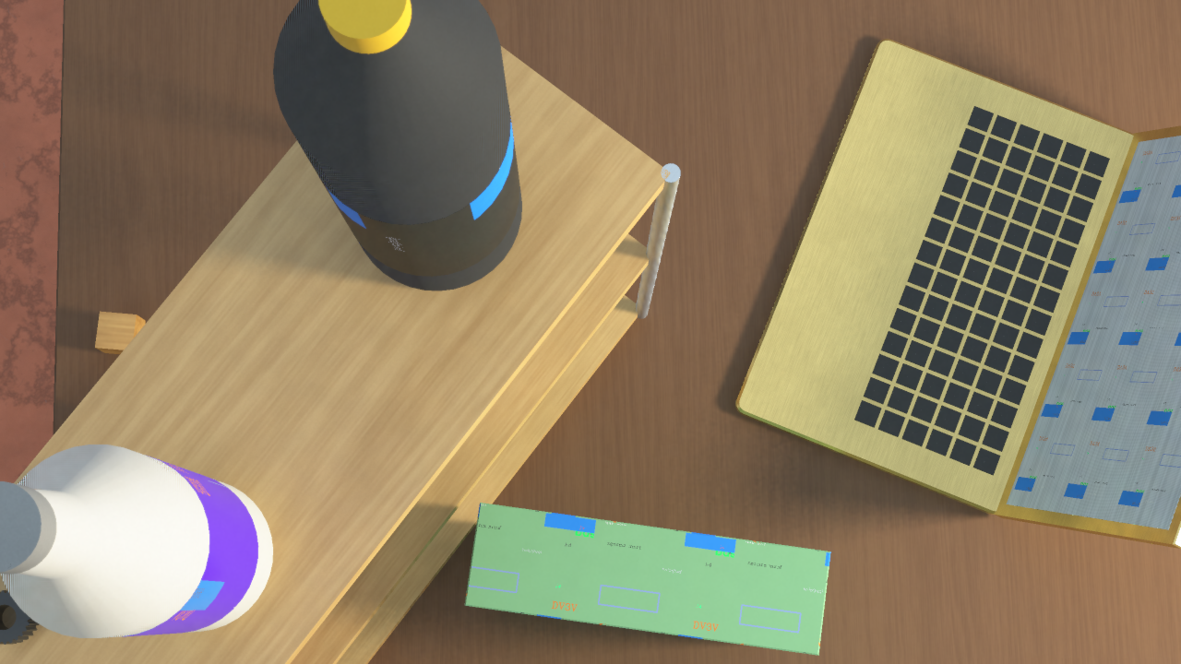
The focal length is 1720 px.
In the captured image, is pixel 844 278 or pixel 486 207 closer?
pixel 486 207

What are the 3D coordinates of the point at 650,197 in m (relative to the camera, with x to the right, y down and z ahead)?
(0.031, -0.069, 0.890)

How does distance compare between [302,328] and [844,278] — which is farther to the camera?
[844,278]

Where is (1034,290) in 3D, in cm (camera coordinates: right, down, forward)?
(33.8, -3.1, 130.6)

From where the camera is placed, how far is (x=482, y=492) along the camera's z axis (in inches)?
50.13

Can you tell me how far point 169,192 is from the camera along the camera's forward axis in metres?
1.33

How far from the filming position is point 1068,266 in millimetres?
1309

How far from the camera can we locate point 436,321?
0.88 meters

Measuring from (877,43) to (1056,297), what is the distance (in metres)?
0.24

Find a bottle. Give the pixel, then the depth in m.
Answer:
(407, 131), 0.633 m

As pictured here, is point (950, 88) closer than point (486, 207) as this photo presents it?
No

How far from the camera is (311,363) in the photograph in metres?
0.88

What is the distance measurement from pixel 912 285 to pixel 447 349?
0.54 meters

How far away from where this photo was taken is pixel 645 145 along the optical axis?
1.33 meters

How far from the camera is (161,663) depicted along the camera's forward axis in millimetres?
851

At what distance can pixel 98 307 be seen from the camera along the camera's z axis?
4.303 feet

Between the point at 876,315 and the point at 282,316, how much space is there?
565 millimetres

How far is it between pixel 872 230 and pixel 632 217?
0.47 metres
